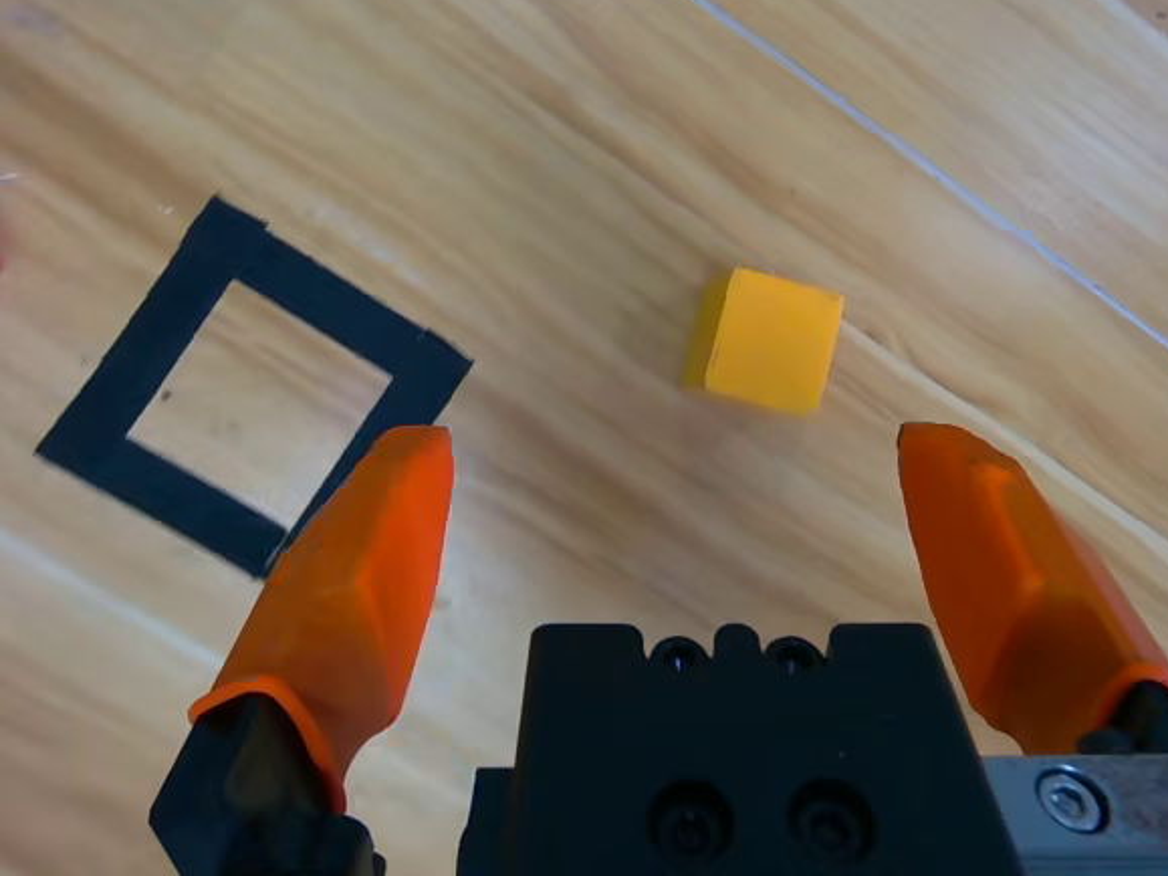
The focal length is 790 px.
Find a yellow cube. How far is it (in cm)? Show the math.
Location: (765, 340)
Edge pixels: (746, 404), (780, 278)
Apparent size = sqrt((780 - 746)^2 + (404 - 278)^2) = 131 px
Real size ≈ 4.1 cm
Distance = focal length * real size / apparent size = 790 * 4.1 / 131 = 24.7 cm
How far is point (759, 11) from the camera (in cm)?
28.8
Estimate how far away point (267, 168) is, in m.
0.266
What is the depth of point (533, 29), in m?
0.277
